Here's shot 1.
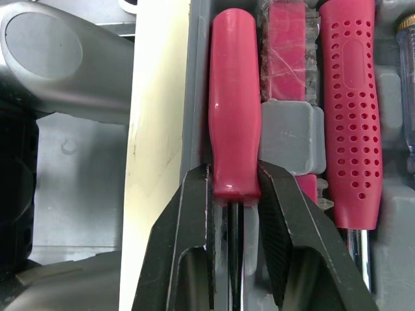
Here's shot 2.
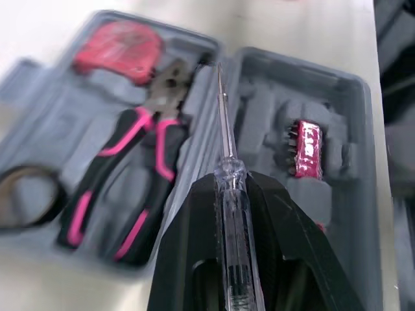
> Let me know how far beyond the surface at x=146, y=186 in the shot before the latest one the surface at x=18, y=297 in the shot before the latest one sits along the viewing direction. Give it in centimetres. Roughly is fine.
7 cm.
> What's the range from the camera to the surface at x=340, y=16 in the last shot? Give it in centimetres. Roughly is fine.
28 cm.
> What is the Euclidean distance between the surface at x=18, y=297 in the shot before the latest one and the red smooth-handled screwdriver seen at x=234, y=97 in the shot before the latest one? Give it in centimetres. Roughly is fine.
22 cm.
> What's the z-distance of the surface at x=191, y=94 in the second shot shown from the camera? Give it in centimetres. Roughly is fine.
20 cm.
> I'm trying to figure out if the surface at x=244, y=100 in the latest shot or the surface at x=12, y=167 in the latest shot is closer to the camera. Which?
The surface at x=12, y=167 in the latest shot.
